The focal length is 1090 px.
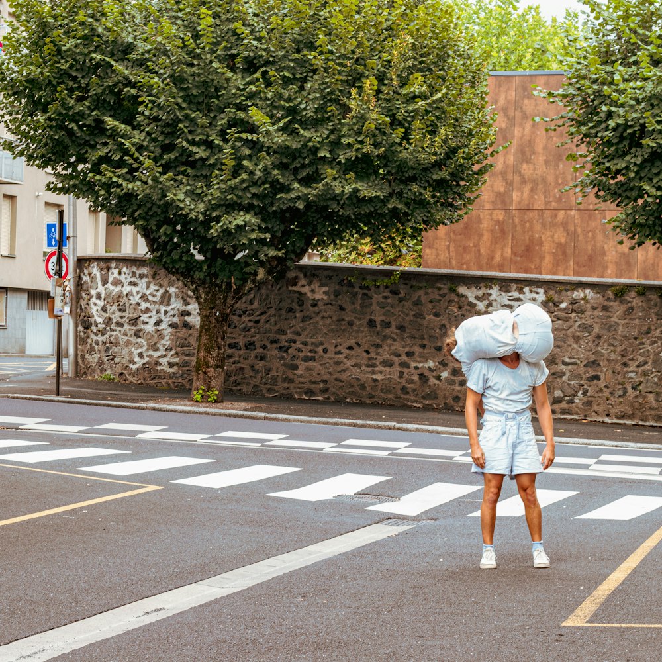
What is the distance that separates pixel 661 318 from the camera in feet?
67.1

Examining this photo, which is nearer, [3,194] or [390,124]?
[390,124]

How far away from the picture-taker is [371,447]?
48.2ft

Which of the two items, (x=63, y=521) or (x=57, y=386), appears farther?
(x=57, y=386)

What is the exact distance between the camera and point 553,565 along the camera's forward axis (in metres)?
7.23

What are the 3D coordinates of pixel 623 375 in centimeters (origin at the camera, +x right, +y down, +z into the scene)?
(553, 83, 2064)

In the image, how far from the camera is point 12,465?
11.6 metres

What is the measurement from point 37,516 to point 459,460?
620 centimetres

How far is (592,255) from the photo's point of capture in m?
26.0

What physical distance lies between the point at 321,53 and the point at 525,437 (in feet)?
41.2

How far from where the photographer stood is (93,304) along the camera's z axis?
80.3 ft

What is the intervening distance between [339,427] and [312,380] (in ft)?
15.8

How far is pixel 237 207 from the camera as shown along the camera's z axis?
1839cm

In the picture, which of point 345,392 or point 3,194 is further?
point 3,194

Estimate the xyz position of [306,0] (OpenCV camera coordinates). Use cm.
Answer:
(-42, -556, 1838)

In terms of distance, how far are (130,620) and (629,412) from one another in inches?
649

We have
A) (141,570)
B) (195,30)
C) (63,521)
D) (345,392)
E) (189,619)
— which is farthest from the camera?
(345,392)

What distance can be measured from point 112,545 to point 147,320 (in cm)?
1621

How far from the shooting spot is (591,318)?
20.8 m

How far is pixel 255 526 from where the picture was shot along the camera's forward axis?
28.1 feet

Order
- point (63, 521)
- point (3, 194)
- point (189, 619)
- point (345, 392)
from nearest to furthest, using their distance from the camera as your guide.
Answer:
point (189, 619) < point (63, 521) < point (345, 392) < point (3, 194)

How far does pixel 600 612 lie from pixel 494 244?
2102 cm

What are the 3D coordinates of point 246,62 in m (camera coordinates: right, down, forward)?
(-1.44, -4.59, 18.69)
